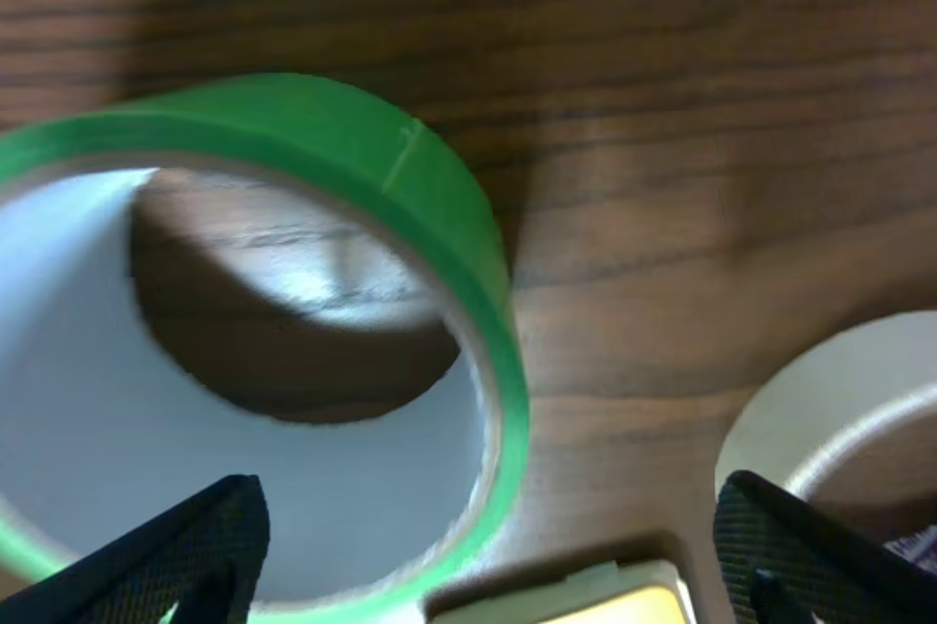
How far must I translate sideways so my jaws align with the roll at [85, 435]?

Should be 0.074 metres left.

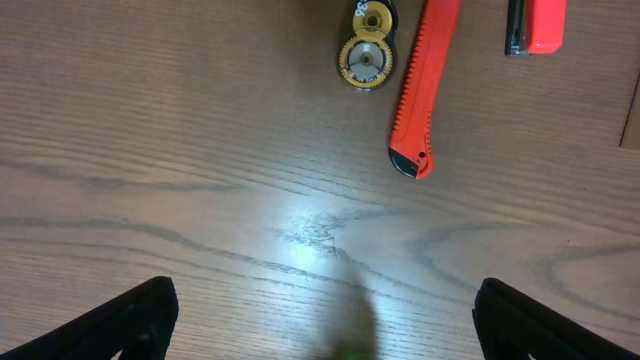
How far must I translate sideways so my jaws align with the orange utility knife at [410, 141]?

Should be 0.070 metres right.

